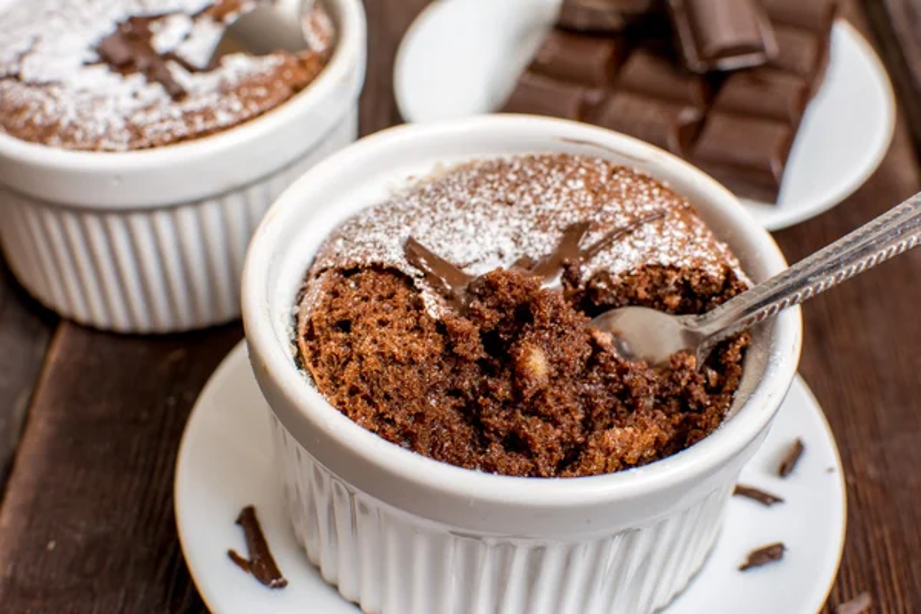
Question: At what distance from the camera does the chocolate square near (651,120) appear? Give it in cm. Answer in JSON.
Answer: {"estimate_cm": 38.8}

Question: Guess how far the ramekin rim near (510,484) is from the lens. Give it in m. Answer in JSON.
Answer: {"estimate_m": 0.236}

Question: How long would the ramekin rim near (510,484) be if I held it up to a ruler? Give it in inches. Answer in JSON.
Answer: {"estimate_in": 3.3}

